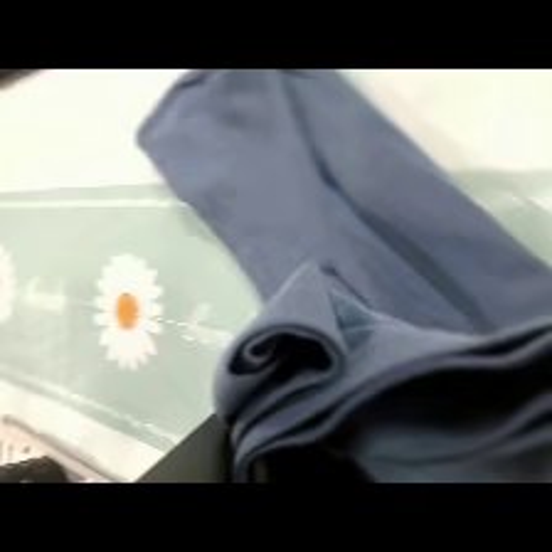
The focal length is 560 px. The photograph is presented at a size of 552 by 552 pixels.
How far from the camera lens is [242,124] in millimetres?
480

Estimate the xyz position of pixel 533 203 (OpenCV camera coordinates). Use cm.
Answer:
(17.5, -6.2, 33.9)

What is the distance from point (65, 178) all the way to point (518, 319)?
1.779 ft

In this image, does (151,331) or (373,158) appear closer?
(373,158)

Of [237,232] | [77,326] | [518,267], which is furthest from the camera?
[77,326]

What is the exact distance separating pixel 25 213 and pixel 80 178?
136 millimetres

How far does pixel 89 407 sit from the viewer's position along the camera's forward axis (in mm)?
662

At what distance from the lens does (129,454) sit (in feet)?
2.00

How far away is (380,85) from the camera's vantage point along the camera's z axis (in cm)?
40.3

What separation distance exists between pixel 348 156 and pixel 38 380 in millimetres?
520

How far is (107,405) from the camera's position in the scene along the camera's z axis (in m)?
0.64

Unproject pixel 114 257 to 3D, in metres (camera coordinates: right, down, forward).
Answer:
(-0.138, -0.054, 0.624)

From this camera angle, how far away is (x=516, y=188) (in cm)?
34.5

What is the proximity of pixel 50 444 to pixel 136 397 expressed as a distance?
0.649ft

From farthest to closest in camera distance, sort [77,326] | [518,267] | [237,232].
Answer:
[77,326]
[237,232]
[518,267]

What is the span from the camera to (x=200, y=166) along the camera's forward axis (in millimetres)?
506

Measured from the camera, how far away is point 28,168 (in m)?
0.75

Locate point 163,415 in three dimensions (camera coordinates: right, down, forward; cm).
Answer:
(-7.6, 11.0, 56.9)

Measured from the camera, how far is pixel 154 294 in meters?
0.58

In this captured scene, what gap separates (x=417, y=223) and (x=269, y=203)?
0.415 feet

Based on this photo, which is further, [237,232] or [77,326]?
[77,326]

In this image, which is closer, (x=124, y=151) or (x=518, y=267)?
(x=518, y=267)

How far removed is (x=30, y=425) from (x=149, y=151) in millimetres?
416
